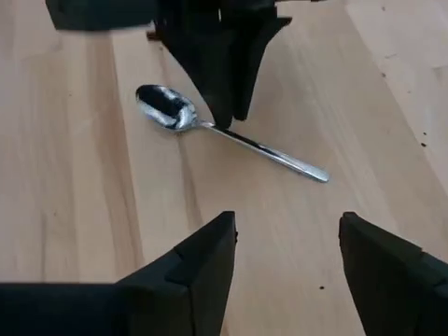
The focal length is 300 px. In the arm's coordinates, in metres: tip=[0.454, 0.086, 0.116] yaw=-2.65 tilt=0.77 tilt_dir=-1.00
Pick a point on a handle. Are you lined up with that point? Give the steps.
Handle: pixel (309, 171)
Spot straight below the gripper: (288, 259)
Gap right in the image ~ 0.019 m
Gap up in the image ~ 0.068 m
Image right, in the arm's axes = (cos(yaw), sin(yaw)) = (cos(-2.65), sin(-2.65)) = (-0.882, -0.472)
Image up, in the arm's axes = (-sin(yaw), cos(yaw)) = (0.472, -0.882)
Move = gap right * image right + gap up * image up = 0.019 * (-0.882, -0.472) + 0.068 * (0.472, -0.882) = (0.015, -0.069) m
Goal = tip + move = (0.454, 0.086) + (0.015, -0.069) = (0.469, 0.017) m
Length of the move = sqrt(0.015**2 + (-0.069)**2) = 0.071 m
Lined up (within 0.02 m)? 0.071 >= 0.02, so no
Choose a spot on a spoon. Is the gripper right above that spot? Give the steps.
Spoon: pixel (166, 106)
Spot straight below the gripper: (288, 259)
Gap right in the image ~ -0.097 m
Gap up in the image ~ 0.121 m
Image right, in the arm's axes = (cos(yaw), sin(yaw)) = (cos(-2.65), sin(-2.65)) = (-0.882, -0.472)
Image up, in the arm's axes = (-sin(yaw), cos(yaw)) = (0.472, -0.882)
Move = gap right * image right + gap up * image up = -0.097 * (-0.882, -0.472) + 0.121 * (0.472, -0.882) = (0.143, -0.061) m
Goal = tip + move = (0.454, 0.086) + (0.143, -0.061) = (0.597, 0.025) m
Length of the move = sqrt(0.143**2 + (-0.061)**2) = 0.155 m
Lined up (within 0.02 m)? 0.155 >= 0.02, so no
